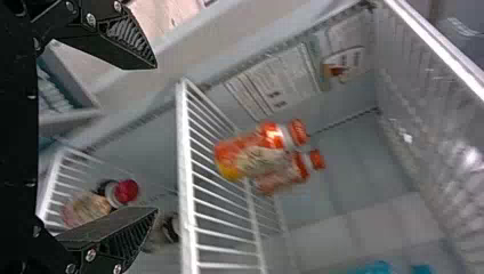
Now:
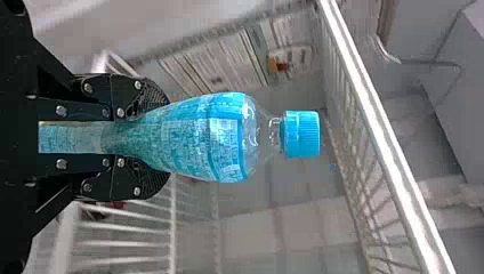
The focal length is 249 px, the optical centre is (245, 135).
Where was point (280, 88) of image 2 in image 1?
[333, 93]
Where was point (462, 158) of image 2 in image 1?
out of view
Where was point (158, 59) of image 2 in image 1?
[224, 81]
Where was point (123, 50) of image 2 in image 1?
[195, 77]
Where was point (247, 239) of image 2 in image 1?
[321, 247]
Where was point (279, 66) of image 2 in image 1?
[333, 72]
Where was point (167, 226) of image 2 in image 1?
[252, 237]
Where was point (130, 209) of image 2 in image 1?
[223, 219]
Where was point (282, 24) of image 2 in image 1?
[336, 32]
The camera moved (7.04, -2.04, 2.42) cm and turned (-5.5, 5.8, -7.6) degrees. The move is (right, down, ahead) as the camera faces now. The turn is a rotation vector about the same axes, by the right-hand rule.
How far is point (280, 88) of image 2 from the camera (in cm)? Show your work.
Match in image 1: (333, 93)
Lens distortion: small
Corrected for the turn = (333, 93) rotated by (5.5, -5.8, 7.6) degrees = (313, 80)
Disparity in x = 313 - 280 = 33 px
Pixels from centre = 313 - 245 = 68 px
Depth = (focal length * move right - pixels from centre * move ahead) / disparity = (249 * 7.04 - 68 * 2.42) / 33 = (1752.96 - 164.56) / 33 = 1588.4 / 33 = 48.1 cm
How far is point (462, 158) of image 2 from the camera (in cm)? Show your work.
Match in image 1: out of view, so can't triangulate
Estimated depth ~ 41.9 cm
